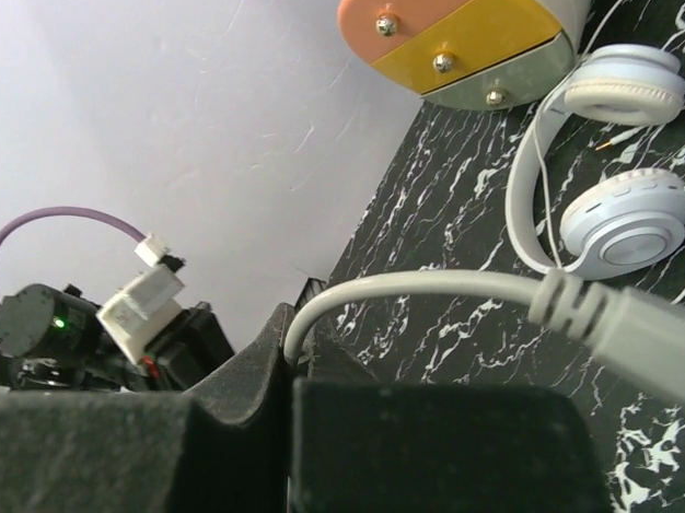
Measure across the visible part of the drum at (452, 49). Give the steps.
True size ≈ 23.6 cm
Endpoints: (351, 49), (575, 49)
Size in pixels = 575 − 351 = 224 px
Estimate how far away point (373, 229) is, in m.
0.83
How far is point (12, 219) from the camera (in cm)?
81.5
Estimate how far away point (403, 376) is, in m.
0.62
